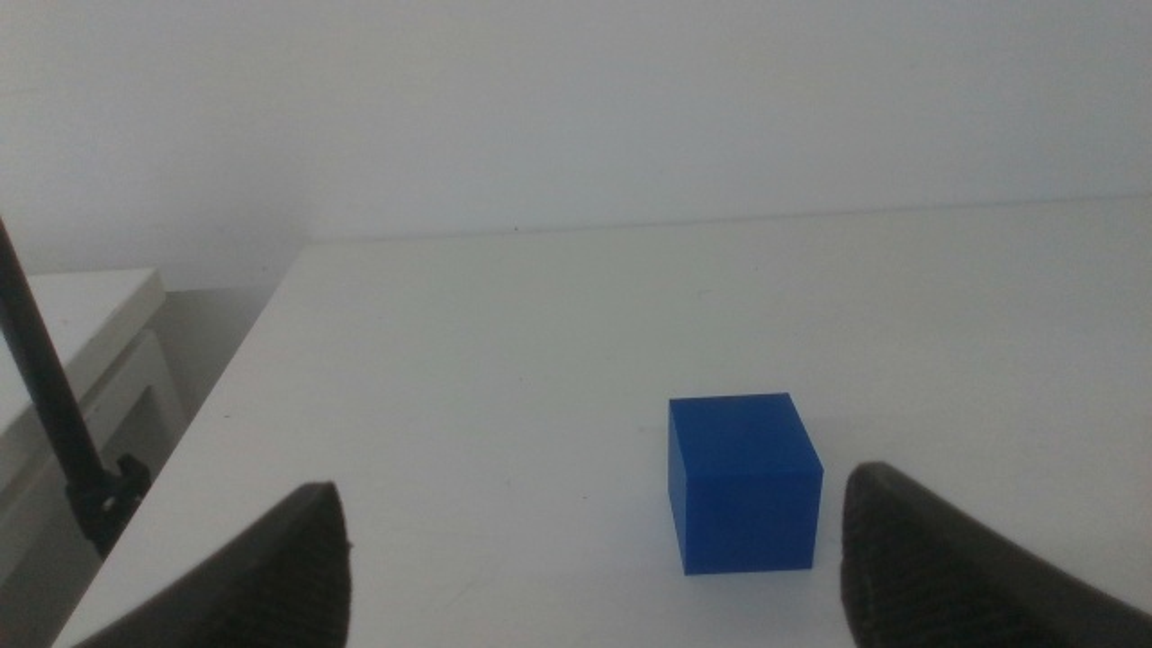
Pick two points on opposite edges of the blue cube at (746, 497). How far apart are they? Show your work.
Real size ≈ 6.8 cm
Opposite edges: (741, 396), (750, 571)
Apparent size = √((750 - 741)² + (571 - 396)²) = 175 px
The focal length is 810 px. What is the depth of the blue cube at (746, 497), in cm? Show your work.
Depth = focal length · real size / apparent size = 810 · 6.8 / 175 = 31.5 cm
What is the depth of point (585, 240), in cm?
61.5
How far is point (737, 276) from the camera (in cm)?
54.7
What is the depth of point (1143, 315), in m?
0.473
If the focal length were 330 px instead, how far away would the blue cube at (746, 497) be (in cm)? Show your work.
Depth = focal length · real size / apparent size = 330 · 6.8 / 175 = 12.8 cm
